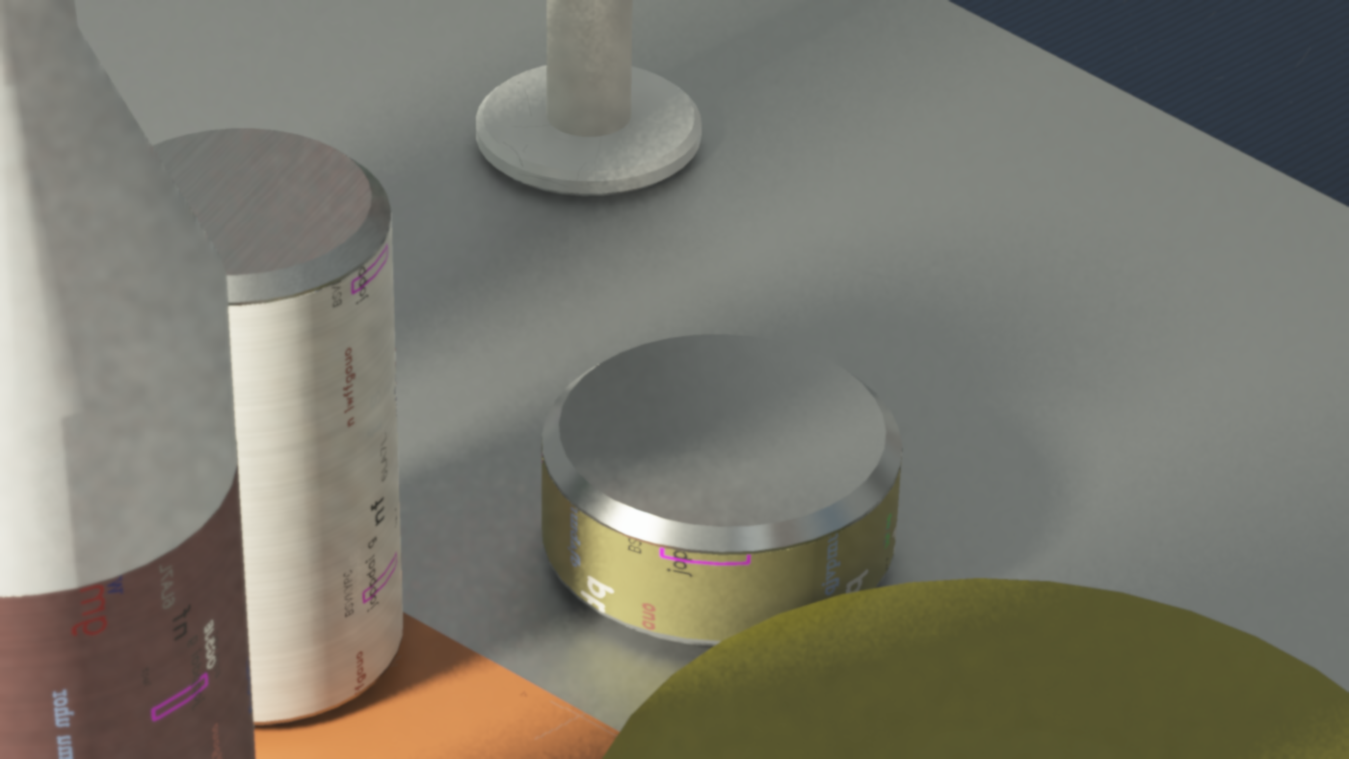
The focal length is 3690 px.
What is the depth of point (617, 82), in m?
1.02
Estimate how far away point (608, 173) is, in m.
1.01
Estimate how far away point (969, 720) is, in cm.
82.8
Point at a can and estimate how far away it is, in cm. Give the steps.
Pixel: (717, 484)
Edges: (542, 490), (899, 490)
Apparent size = 899 - 542 = 357 px
True size ~ 8.3 cm
Depth = focal length * true size / apparent size = 3690 * 8.3 / 357 = 85.8 cm
